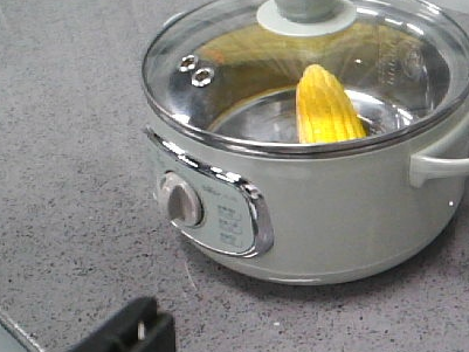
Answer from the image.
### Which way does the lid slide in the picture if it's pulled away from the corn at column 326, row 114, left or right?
right

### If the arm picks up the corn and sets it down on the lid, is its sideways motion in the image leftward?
no

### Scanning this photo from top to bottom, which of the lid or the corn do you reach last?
the corn

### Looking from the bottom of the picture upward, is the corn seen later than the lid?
no

